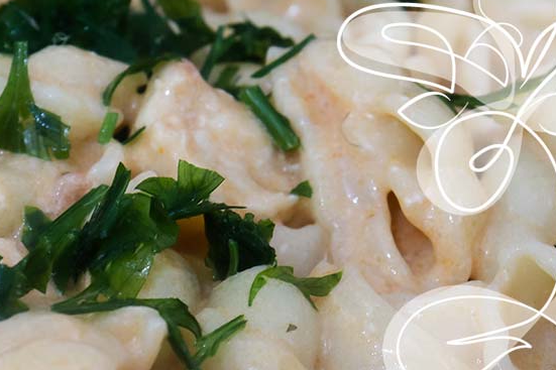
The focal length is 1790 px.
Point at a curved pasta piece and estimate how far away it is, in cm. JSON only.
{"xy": [371, 178], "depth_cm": 27.0}
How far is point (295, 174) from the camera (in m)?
0.276
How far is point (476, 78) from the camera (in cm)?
27.3
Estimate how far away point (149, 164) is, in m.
0.268
